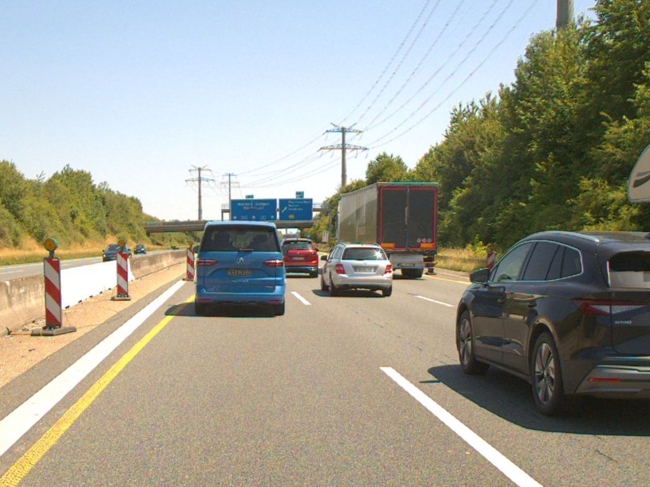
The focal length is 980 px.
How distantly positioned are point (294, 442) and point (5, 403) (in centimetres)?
311

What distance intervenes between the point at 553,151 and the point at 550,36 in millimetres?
18005

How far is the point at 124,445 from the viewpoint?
23.8 feet

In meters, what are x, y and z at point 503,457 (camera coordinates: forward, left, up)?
(7.00, -1.25, -1.44)

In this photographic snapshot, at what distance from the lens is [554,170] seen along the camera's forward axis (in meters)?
54.2

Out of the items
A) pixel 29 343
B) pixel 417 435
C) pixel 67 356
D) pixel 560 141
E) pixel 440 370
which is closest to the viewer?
pixel 417 435

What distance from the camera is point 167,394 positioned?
9.52 meters

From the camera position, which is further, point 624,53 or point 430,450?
point 624,53

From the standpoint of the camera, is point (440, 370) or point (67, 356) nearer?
point (440, 370)

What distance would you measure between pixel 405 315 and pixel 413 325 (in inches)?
81.8

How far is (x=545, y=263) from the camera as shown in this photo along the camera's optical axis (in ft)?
31.7

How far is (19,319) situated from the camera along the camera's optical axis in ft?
53.9

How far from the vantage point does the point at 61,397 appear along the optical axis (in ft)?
30.3

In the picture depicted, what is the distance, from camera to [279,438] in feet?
24.8

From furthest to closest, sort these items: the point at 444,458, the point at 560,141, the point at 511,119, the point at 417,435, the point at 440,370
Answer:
the point at 511,119
the point at 560,141
the point at 440,370
the point at 417,435
the point at 444,458

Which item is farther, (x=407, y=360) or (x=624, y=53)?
(x=624, y=53)

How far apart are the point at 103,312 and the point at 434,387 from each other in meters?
11.3

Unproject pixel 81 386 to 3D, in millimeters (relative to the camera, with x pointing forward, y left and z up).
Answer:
(9948, 2516, -1409)

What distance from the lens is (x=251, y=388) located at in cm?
1014

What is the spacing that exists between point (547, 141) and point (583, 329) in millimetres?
51883

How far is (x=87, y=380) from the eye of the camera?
34.1ft

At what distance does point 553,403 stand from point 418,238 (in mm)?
31856

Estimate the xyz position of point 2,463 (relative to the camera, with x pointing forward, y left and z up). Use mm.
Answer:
(6520, 2190, -1426)
